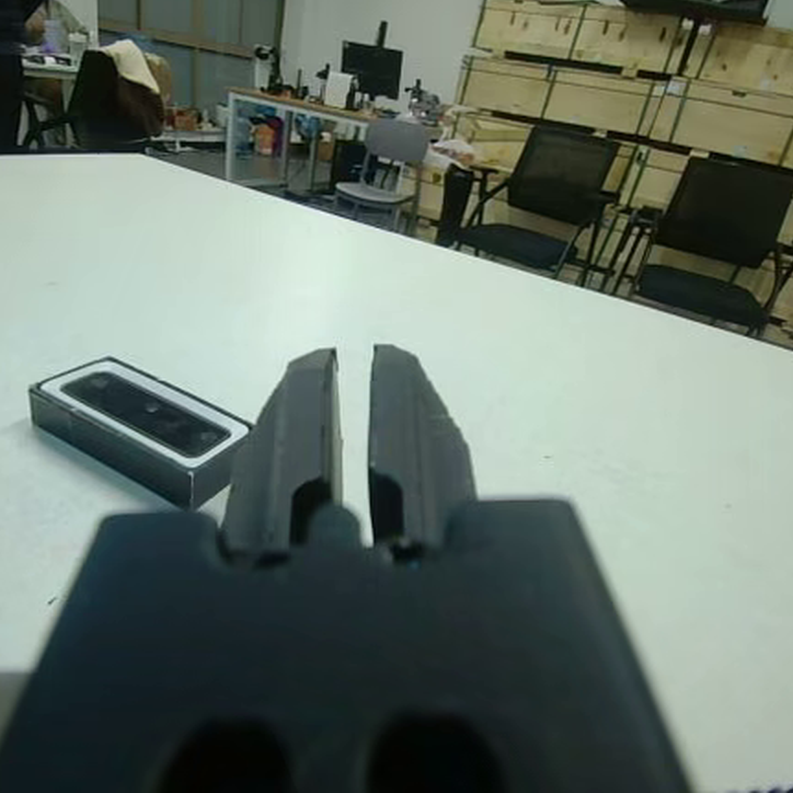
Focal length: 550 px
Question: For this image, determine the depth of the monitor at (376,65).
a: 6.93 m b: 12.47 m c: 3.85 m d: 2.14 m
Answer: c: 3.85 m

